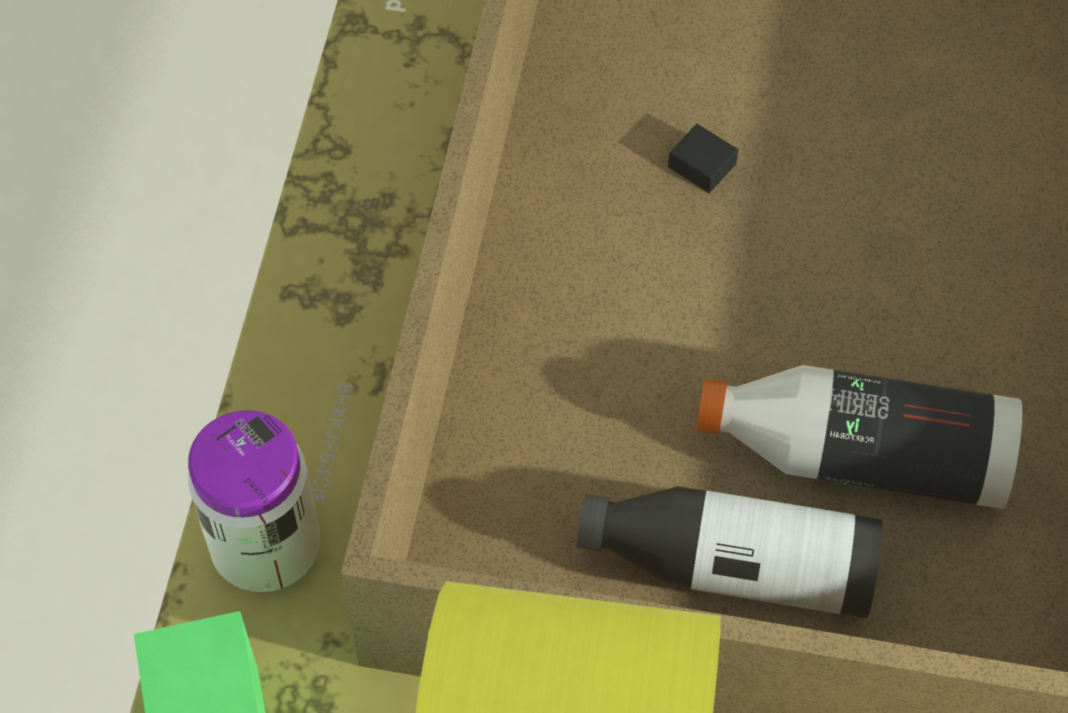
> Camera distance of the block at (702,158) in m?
~1.30 m
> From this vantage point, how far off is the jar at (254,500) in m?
~1.09 m
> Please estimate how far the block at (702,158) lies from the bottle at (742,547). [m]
~0.28 m
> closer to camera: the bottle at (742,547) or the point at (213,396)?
the bottle at (742,547)
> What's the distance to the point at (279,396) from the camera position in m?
~1.24 m
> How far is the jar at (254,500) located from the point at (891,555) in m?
~0.36 m
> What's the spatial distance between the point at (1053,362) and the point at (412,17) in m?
~0.46 m
